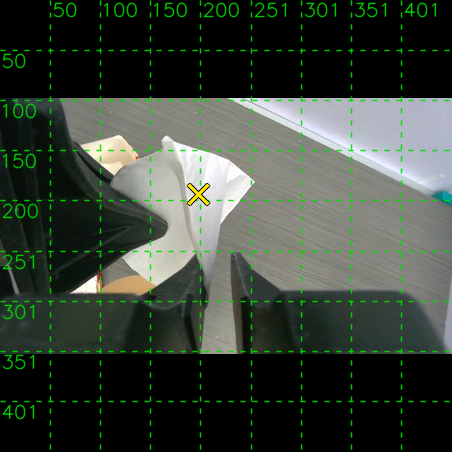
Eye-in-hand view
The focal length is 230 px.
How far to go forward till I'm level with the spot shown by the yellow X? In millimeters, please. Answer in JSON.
{"result_mm": 13}
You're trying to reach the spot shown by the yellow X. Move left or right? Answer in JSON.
{"result": "left"}
